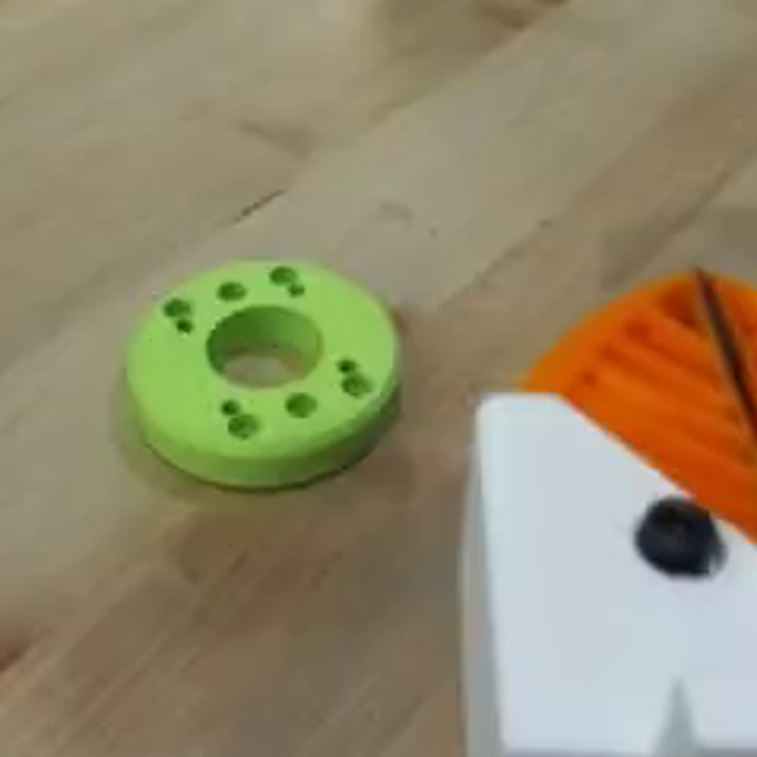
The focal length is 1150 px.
the green disc near (x=264, y=362) width estimate	0.086 metres.
range to the green disc near (x=264, y=362)	0.396 metres.
